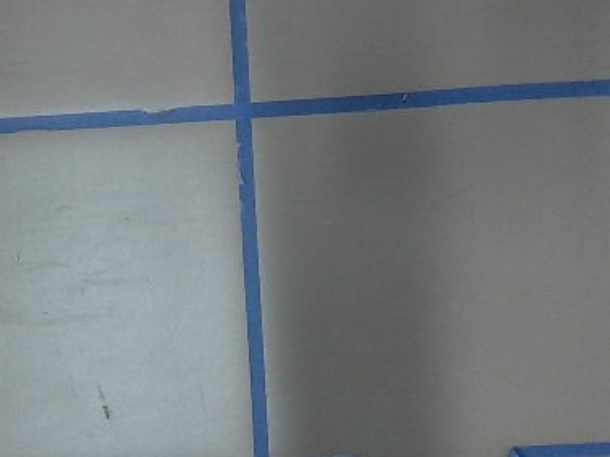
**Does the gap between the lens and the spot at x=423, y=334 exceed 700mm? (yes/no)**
No

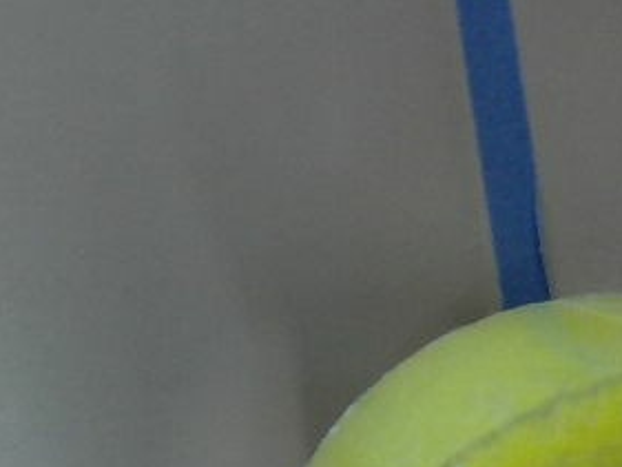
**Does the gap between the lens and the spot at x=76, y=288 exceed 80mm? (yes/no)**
Yes

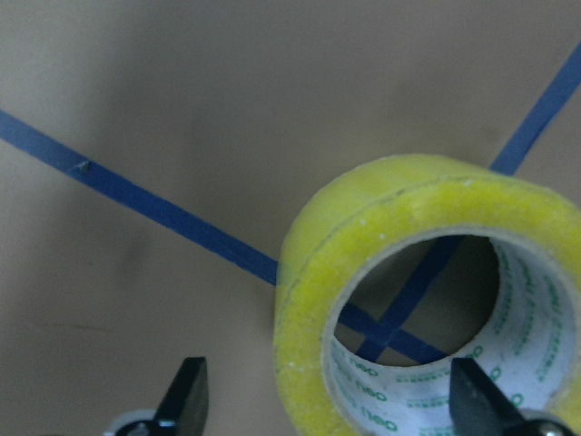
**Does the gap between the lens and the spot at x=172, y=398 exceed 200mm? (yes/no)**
No

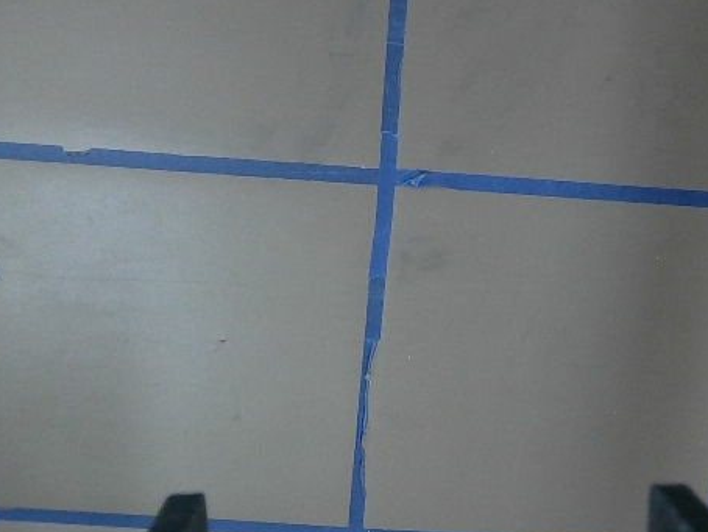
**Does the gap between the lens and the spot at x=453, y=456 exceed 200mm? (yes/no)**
Yes

